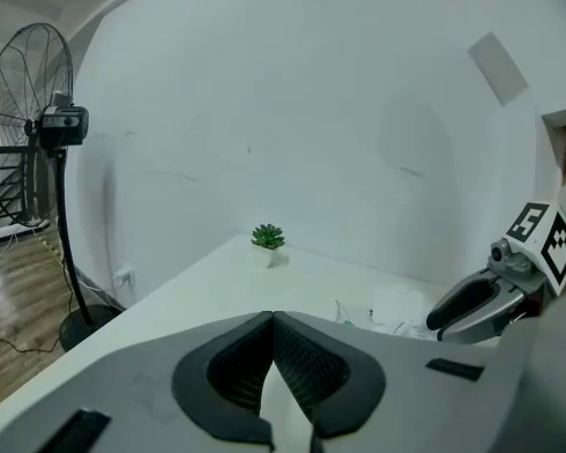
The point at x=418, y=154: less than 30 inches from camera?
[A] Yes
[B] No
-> A
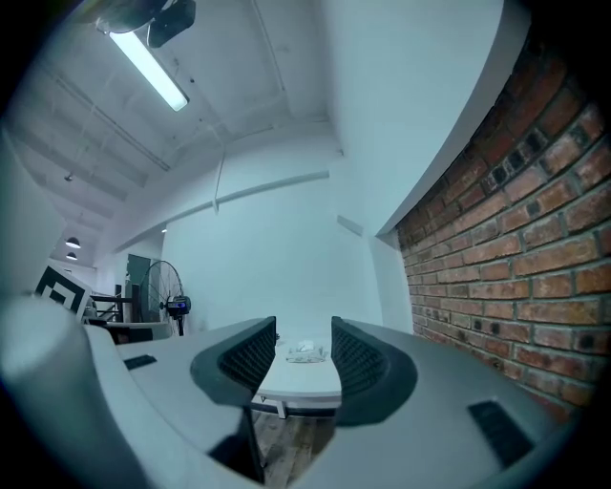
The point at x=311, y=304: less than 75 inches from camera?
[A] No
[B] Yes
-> B
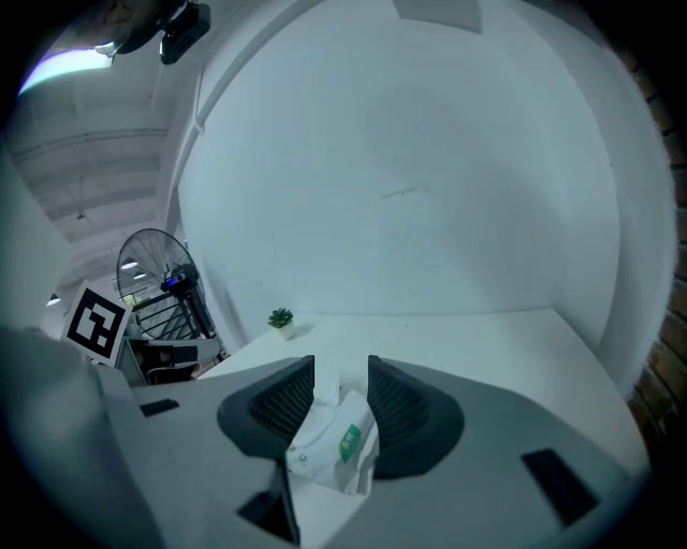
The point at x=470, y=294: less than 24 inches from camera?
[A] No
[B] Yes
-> B
